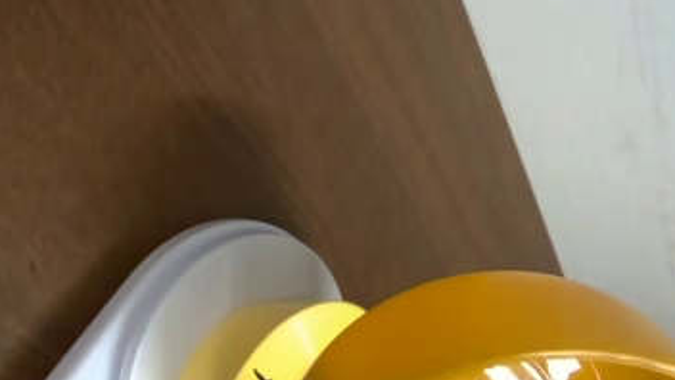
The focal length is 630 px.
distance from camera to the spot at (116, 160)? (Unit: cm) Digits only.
28.5
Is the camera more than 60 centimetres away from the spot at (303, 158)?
No
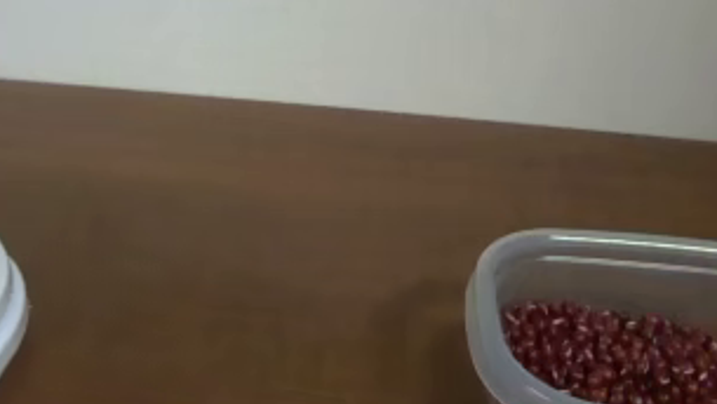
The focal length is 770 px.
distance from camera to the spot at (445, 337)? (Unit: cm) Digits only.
38.5
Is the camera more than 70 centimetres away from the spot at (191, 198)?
No
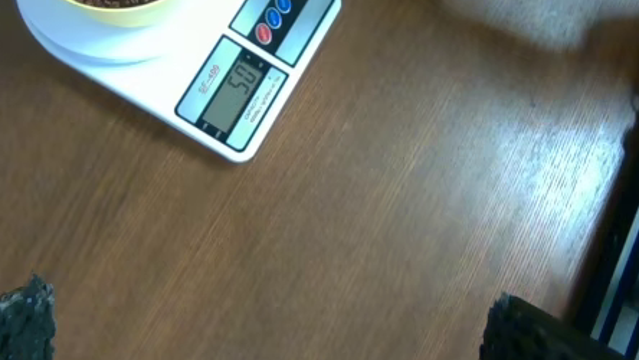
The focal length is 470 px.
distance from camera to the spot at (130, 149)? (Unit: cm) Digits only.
32.2
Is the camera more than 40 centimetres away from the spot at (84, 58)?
No
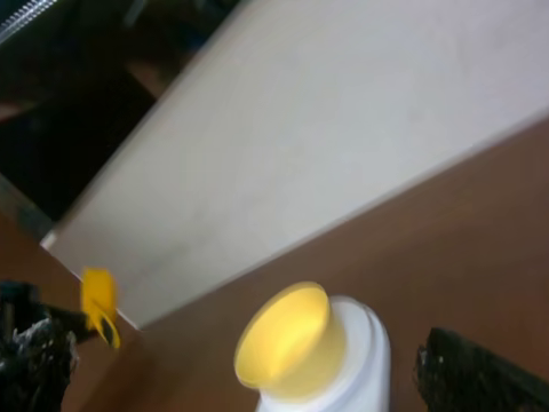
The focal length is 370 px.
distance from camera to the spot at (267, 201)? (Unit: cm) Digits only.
72.2
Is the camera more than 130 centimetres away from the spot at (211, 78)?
No
